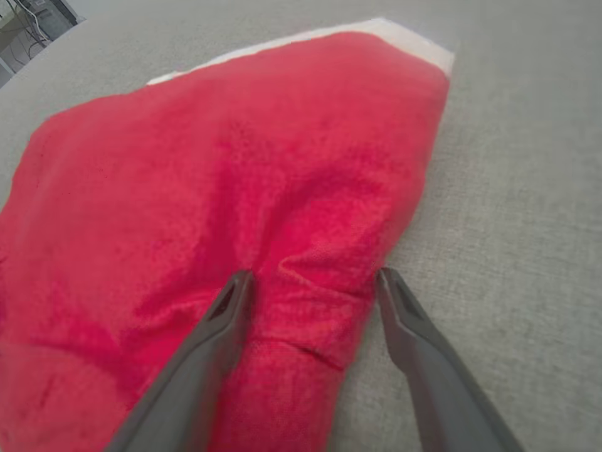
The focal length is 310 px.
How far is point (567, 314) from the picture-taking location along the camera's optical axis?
3.42 inches

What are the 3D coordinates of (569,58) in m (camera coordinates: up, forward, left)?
(0.080, 0.144, -0.128)

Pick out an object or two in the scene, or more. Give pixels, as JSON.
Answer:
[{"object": "garment", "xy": [210, 176]}]

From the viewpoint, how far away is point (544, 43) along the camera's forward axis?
15.4cm

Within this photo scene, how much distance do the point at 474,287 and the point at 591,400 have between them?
42mm

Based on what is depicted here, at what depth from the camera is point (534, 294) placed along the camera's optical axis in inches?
3.65

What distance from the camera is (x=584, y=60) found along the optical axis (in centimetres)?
14.0

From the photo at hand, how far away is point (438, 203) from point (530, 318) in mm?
51

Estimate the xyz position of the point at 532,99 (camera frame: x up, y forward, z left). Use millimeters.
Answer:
(56, 135, -102)

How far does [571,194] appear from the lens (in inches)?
4.16

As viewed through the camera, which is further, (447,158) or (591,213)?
(447,158)

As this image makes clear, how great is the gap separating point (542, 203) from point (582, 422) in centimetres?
7.0

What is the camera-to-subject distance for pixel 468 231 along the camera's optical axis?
0.111m

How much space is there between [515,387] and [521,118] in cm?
10.9

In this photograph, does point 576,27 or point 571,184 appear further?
point 576,27

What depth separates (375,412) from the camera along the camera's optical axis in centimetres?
9.2

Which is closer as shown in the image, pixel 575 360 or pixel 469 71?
pixel 575 360

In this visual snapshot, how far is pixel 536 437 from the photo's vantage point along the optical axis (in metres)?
0.075
